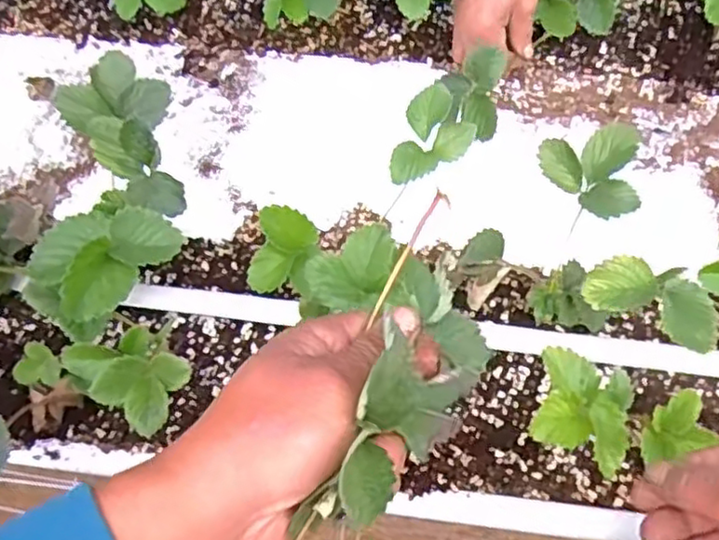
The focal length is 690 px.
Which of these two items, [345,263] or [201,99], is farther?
[201,99]

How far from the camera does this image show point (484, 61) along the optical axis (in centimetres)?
58.6

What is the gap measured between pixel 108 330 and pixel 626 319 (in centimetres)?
40.6

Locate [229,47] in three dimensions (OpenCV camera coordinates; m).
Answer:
(-0.140, -0.240, 0.744)

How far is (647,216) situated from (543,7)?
0.220 metres

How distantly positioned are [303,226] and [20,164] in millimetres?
353

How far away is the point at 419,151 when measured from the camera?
523 millimetres

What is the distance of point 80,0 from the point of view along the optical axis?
762 mm

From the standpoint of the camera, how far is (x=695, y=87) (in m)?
0.684

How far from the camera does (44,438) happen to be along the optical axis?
495 millimetres

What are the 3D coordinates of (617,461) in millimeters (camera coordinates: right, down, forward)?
(145, 108, 389)

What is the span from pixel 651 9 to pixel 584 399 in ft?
1.576

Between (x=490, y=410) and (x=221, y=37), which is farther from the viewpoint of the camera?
(x=221, y=37)

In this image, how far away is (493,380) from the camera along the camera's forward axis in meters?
0.522

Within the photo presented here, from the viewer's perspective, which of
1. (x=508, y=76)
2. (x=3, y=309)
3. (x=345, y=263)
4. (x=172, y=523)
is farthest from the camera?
(x=508, y=76)

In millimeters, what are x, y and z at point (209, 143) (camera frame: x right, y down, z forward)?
(-148, -124, 678)

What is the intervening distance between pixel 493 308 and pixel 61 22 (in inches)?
22.41

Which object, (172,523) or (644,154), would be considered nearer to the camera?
(172,523)

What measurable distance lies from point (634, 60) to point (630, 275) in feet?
1.084

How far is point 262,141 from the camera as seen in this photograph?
683 millimetres

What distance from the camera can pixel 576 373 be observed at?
1.363 feet

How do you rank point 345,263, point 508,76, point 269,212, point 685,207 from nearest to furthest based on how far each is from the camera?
point 345,263, point 269,212, point 685,207, point 508,76

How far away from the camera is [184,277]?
1.903 ft
